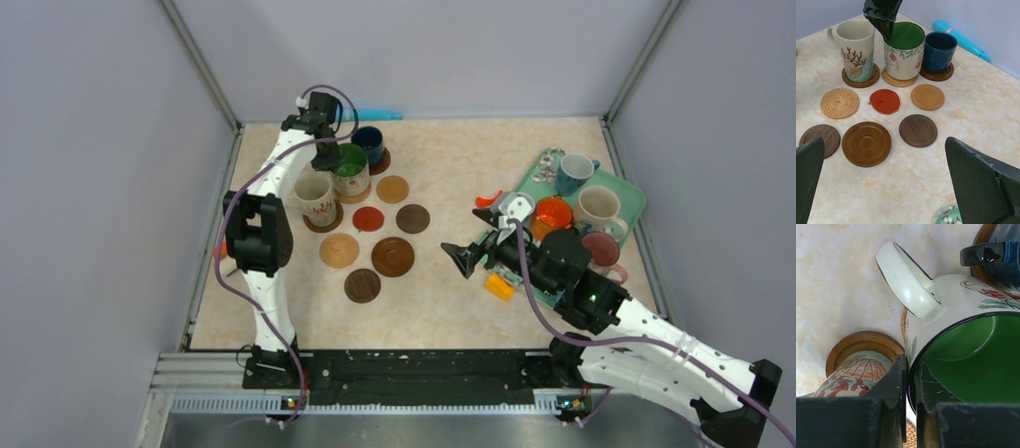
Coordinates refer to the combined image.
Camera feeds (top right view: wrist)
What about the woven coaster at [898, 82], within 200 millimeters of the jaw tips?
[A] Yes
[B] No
[B]

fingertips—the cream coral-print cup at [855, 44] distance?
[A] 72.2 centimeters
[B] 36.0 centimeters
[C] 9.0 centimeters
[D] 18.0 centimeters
[B]

